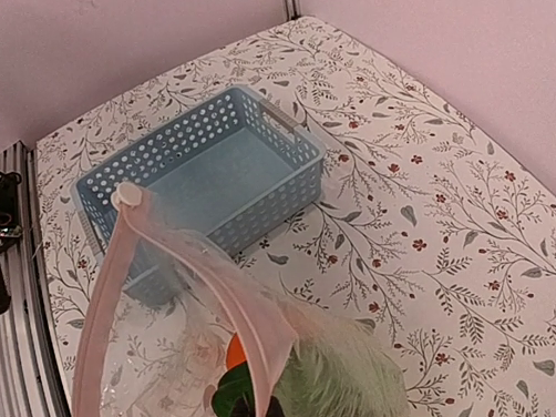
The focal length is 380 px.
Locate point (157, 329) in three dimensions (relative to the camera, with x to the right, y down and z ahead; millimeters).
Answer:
(-140, 143, 413)

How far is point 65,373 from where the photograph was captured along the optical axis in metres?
0.39

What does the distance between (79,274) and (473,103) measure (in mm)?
662

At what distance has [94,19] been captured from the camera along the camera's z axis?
0.65m

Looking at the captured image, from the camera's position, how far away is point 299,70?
0.69 m

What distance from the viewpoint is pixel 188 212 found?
0.52 m

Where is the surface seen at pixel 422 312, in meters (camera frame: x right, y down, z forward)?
(0.163, 0.115, 0.393)

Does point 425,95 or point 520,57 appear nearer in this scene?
point 520,57

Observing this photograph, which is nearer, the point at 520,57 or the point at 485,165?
the point at 520,57

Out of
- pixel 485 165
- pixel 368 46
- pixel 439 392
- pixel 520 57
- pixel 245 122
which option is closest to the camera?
pixel 439 392

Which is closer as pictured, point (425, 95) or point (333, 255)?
point (333, 255)

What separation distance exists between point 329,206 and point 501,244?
0.766 ft

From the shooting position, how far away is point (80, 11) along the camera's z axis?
617mm

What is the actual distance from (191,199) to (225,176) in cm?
6.0

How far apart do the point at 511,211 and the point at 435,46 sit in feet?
0.97

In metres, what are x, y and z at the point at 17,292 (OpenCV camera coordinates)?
(-0.402, 0.129, 0.476)

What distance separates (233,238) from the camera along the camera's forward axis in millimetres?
436

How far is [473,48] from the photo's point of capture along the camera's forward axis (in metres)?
0.48

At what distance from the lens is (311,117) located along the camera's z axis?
60.4cm

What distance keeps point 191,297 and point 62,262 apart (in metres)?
0.23

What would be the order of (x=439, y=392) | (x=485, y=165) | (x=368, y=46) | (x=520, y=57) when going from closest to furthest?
(x=439, y=392), (x=520, y=57), (x=485, y=165), (x=368, y=46)

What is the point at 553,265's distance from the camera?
39.3cm

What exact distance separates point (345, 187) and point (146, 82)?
19.95 inches
